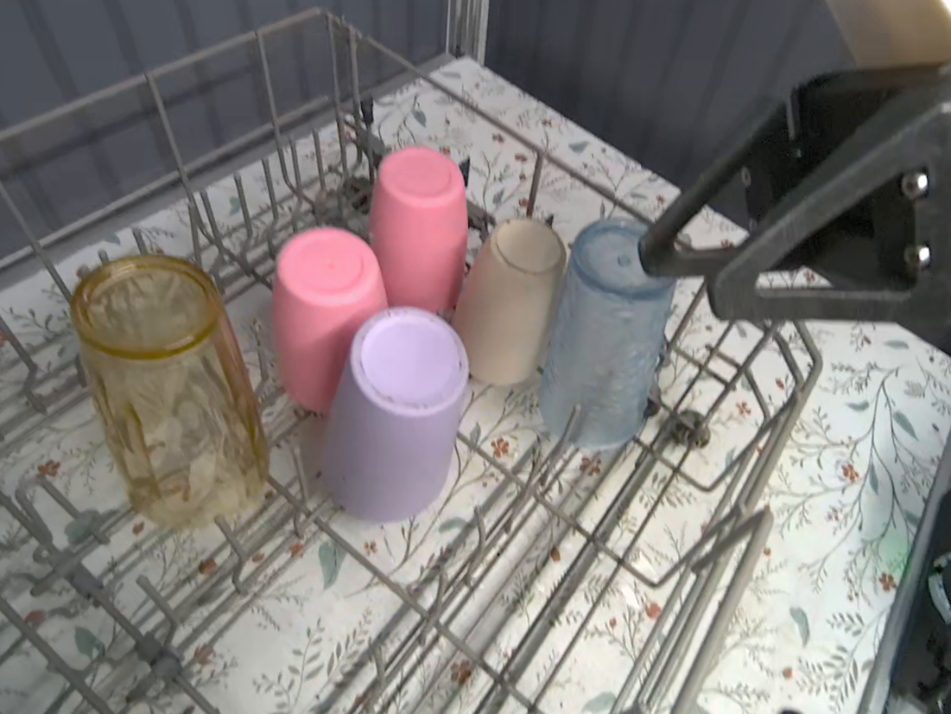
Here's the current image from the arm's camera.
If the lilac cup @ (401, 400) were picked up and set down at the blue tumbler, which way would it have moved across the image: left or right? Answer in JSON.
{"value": "right"}
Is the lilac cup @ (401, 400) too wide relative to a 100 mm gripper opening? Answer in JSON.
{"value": false}
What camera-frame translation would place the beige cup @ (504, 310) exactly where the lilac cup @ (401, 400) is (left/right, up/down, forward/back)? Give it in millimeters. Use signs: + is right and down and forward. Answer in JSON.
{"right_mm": -46, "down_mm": 60, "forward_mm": -111}
